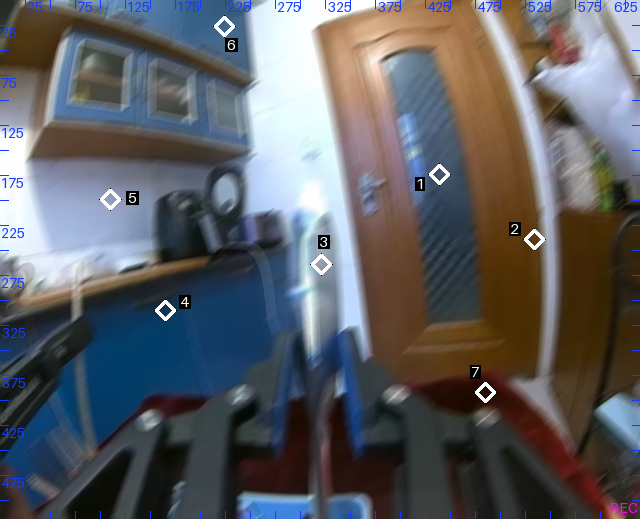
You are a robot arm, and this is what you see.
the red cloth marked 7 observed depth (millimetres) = 330
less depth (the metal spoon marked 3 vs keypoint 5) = metal spoon marked 3
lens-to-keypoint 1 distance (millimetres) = 1192
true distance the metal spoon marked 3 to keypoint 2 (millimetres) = 1305
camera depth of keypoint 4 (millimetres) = 755
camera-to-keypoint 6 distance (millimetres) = 1215
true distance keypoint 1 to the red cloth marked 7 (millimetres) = 1061
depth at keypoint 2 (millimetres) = 1057
